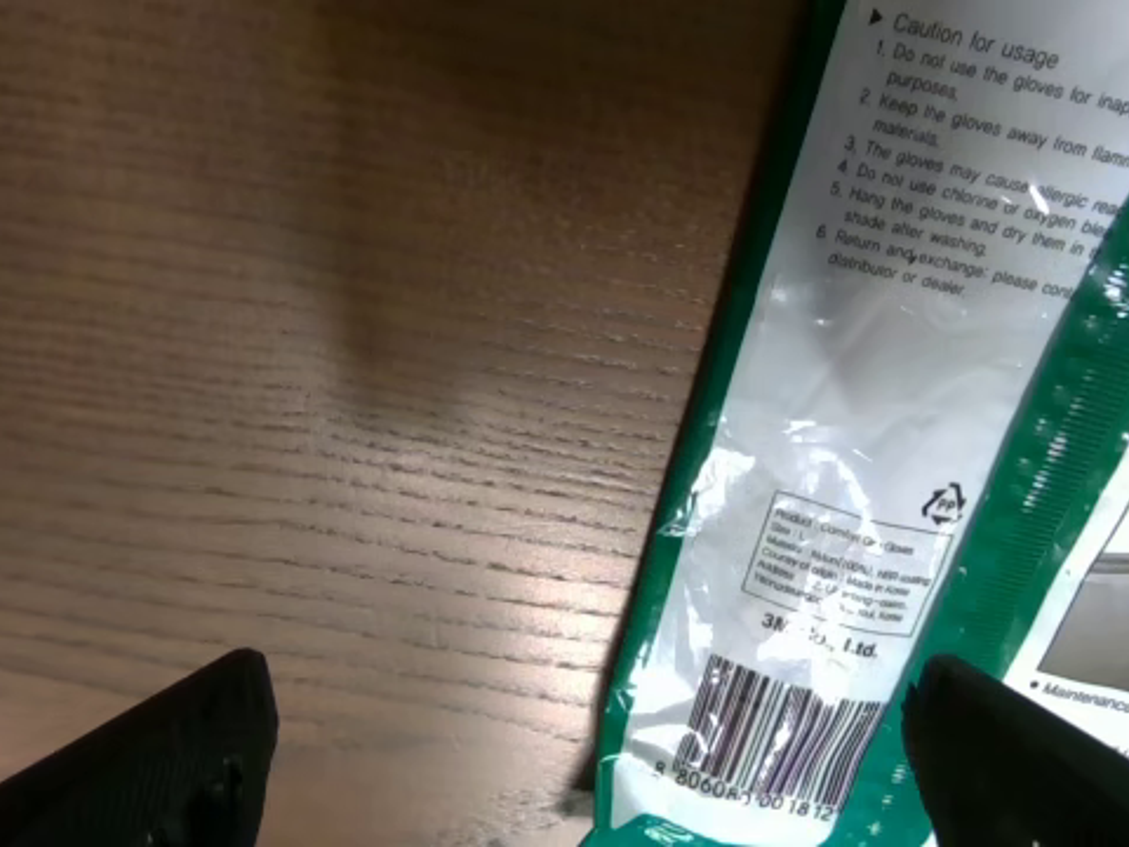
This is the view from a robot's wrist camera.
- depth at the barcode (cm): 15.2
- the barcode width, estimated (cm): 3.5
